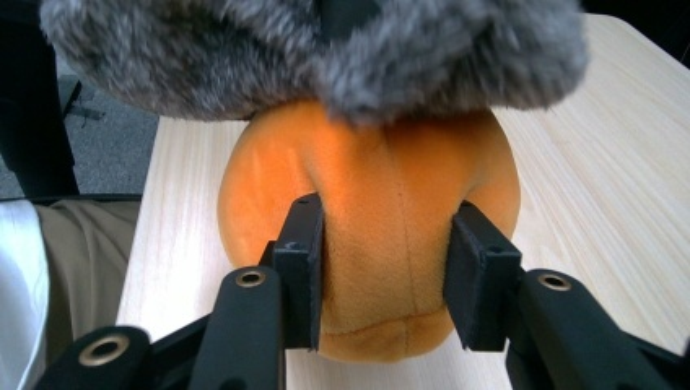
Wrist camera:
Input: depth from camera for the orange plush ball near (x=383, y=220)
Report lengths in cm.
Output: about 8.7 cm
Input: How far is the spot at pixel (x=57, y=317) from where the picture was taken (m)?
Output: about 0.235 m
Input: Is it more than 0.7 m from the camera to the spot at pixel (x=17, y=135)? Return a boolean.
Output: false
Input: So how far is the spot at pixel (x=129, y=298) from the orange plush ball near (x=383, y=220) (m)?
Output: about 0.153 m
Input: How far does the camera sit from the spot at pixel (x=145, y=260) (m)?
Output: about 0.188 m
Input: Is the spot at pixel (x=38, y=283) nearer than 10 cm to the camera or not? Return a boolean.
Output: false
